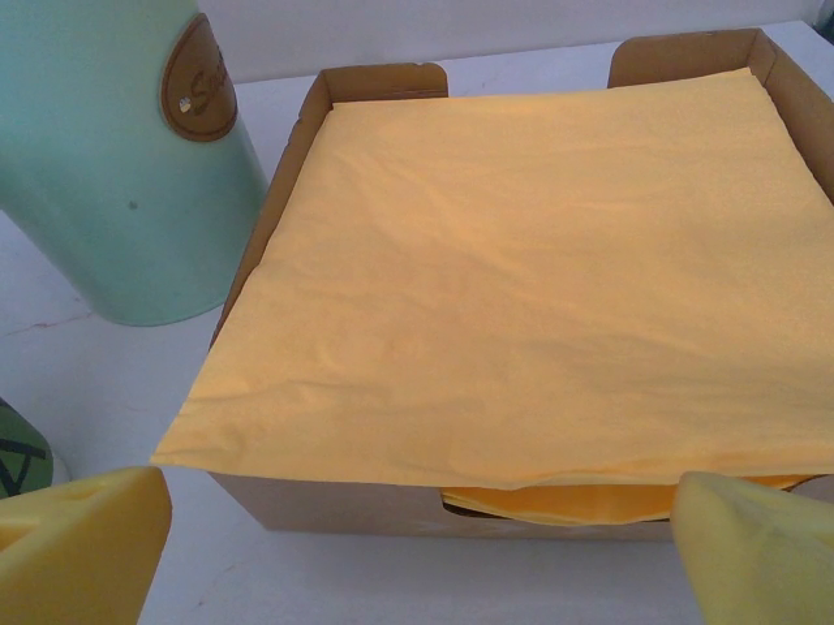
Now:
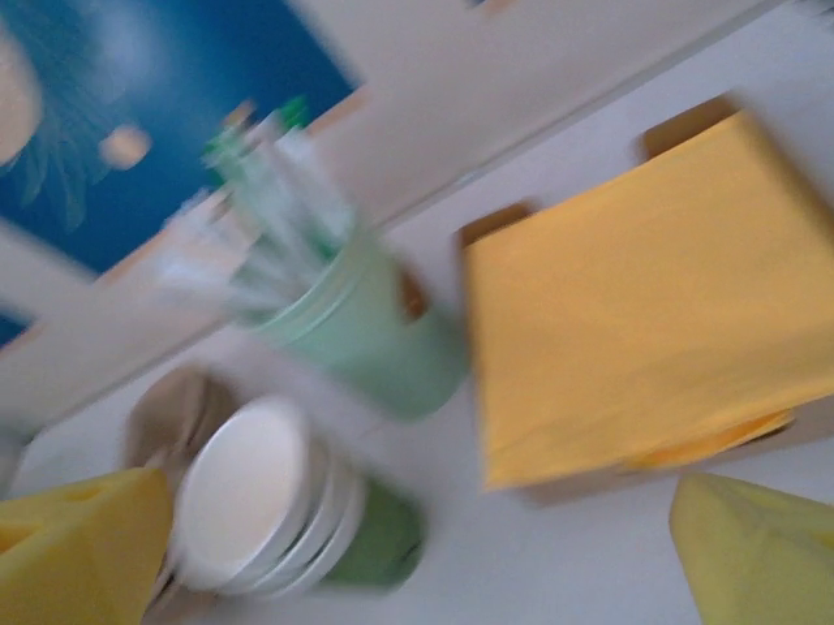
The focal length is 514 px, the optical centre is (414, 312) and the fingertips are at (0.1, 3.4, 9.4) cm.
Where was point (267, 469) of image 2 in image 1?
out of view
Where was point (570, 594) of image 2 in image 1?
out of view
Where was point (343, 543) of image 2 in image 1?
out of view
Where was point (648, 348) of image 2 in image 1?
[554, 312]
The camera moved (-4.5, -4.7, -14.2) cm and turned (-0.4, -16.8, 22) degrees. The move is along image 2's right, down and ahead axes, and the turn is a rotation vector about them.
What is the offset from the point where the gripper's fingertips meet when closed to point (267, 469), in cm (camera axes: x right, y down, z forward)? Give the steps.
In image 1: out of view, so can't triangulate
Estimated depth ≈ 26.1 cm
Right of the camera = (x - centre x) × depth / focal length = (267 - 414) × 26.1 / 514 = -7.5 cm
Down from the camera = (y - centre y) × depth / focal length = (469 - 312) × 26.1 / 514 = 8.0 cm
Offset = (right, down, depth) - fingertips = (-7.5, 8.0, 26.1) - (0.1, 3.4, 9.4) = (-7.6, 4.6, 16.7) cm
Between the fingers? no
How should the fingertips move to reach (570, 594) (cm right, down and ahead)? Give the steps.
In image 1: out of view, so can't triangulate
Estimated depth ≈ 28.1 cm
Right of the camera ≈ 8.6 cm
Down from the camera ≈ 15.6 cm
Offset = (right, down, depth) - fingertips = (8.6, 15.6, 28.1) - (0.1, 3.4, 9.4) = (8.5, 12.2, 18.7) cm
Between the fingers? no
